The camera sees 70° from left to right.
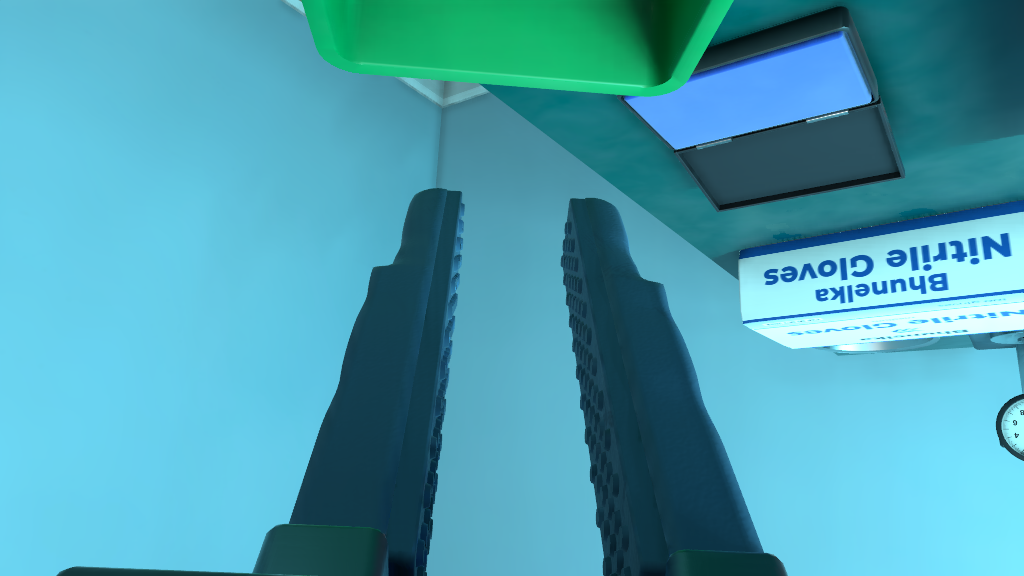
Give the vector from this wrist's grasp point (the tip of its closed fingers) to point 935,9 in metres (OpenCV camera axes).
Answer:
(0.181, -0.105, 0.144)

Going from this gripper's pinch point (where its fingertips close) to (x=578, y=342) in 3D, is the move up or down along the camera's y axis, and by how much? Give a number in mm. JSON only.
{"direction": "down", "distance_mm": 24}

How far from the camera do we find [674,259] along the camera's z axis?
126.4cm

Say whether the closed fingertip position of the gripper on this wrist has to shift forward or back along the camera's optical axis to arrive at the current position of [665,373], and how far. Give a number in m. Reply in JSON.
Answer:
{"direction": "back", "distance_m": 0.061}

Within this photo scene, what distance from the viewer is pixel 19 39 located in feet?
3.204

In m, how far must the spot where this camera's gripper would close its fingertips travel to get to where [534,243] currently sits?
1.286

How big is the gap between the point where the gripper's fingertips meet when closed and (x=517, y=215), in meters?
1.334

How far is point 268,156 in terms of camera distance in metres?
1.287

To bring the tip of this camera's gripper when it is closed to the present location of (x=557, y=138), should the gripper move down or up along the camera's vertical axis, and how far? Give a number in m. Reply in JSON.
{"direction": "up", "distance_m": 0.076}

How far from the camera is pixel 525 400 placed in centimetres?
137.1

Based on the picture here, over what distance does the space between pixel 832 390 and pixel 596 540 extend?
1.483ft

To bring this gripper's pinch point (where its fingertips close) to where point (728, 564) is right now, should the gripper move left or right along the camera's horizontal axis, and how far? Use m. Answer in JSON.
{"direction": "right", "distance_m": 0.022}

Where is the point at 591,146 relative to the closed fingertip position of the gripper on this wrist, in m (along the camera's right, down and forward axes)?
(0.048, -0.073, 0.281)

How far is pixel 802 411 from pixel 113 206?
1049 millimetres

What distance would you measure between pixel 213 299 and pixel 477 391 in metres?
0.527

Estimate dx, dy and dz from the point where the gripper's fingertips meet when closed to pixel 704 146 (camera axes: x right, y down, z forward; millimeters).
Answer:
(109, -66, 246)

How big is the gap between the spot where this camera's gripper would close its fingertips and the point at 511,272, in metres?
1.299

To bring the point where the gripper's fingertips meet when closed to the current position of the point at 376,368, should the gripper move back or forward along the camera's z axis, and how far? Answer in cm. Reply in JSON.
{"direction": "back", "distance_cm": 6.5}

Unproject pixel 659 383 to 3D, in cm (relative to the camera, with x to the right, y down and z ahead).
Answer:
(2.1, 1.4, 10.5)

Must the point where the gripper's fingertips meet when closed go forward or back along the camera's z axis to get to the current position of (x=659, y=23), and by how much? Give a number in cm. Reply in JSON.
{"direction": "forward", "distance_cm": 10.8}
